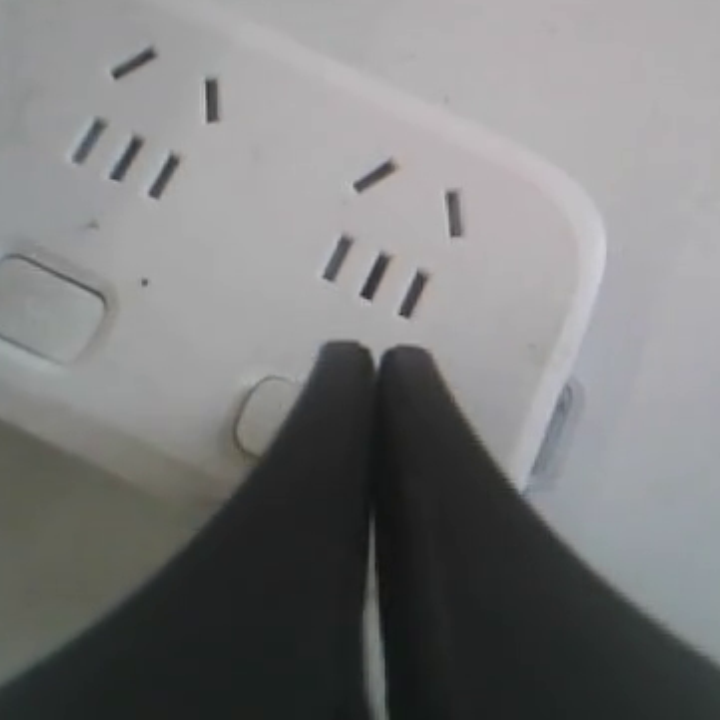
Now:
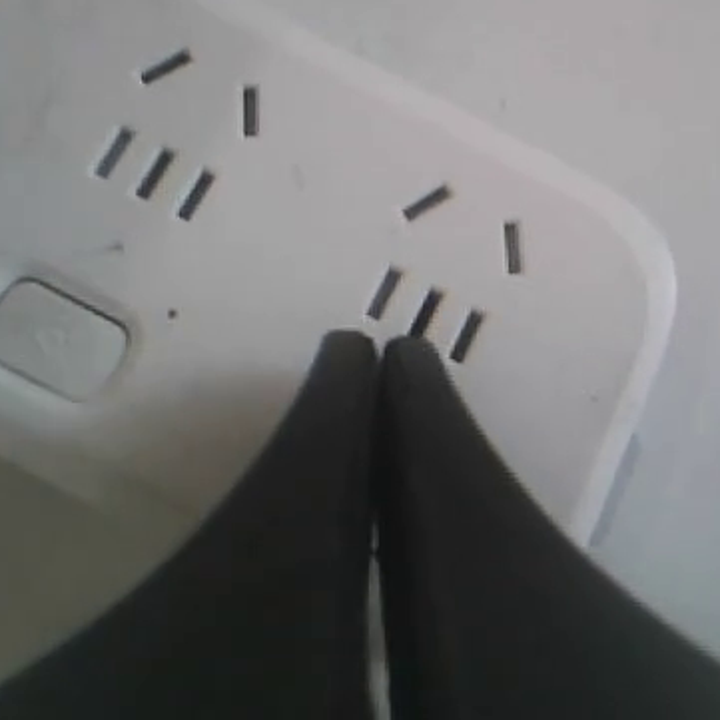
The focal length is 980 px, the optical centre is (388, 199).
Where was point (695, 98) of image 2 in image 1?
[626, 160]
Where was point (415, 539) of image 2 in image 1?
on the gripper
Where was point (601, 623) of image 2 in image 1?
on the gripper
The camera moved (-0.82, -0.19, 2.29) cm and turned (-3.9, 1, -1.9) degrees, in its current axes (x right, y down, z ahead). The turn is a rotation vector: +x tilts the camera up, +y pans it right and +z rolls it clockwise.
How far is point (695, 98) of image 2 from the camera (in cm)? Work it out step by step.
Match in image 1: (626, 160)
Lens distortion: small
With the camera's turn undone = (626, 160) rotated by (3.9, -1, 1.9) degrees = (611, 101)
Parallax in x = 611 - 695 = -84 px
Pixels from centre = 611 - 388 = 223 px
Depth = (focal length × move right - pixels from centre × move ahead) / parallax = (980 × (-0.82) - 223 × 2.29) / (-84) = (-803.6 - 510.67) / (-84) = -1314.27 / (-84) = 15.6 cm
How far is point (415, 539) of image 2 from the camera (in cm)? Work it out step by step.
Match in image 1: it moves with the camera, so can't triangulate
Estimated depth ≈ 8.7 cm
